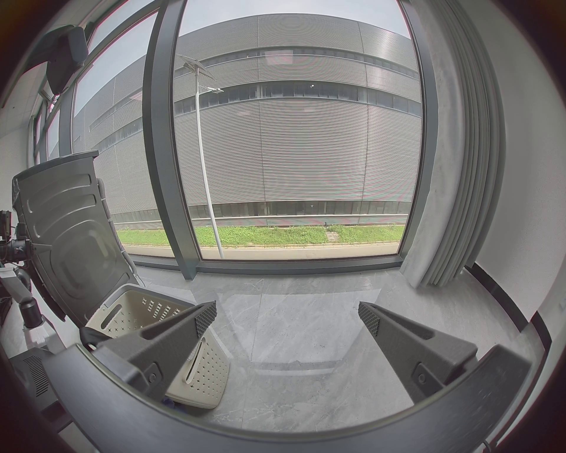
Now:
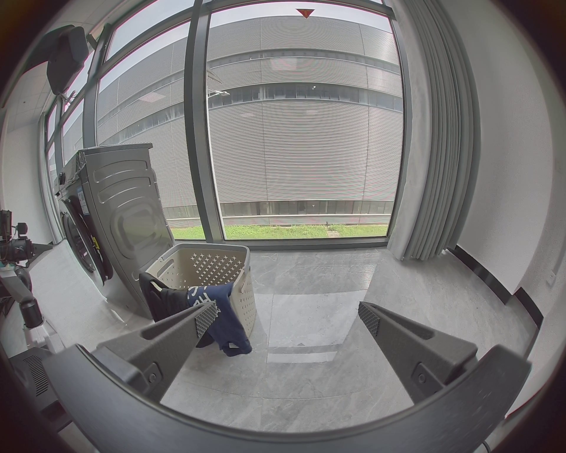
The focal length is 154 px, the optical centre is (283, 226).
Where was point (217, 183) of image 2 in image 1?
[188, 193]
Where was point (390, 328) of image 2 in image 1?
on the gripper
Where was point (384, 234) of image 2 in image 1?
[393, 248]
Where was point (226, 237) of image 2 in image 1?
[204, 256]
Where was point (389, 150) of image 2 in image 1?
[407, 148]
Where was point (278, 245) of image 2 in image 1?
[264, 269]
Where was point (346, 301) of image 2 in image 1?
[348, 354]
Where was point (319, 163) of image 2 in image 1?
[318, 164]
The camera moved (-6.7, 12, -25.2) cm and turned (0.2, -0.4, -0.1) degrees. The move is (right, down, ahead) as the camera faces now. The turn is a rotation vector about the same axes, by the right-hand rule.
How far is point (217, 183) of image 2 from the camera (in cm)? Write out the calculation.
Match in image 1: (188, 193)
Lens distortion: too large to triangulate
Estimated depth: about 106.5 cm
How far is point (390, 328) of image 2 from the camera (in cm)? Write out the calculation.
Match in image 1: it moves with the camera, so can't triangulate
Estimated depth: about 6.5 cm
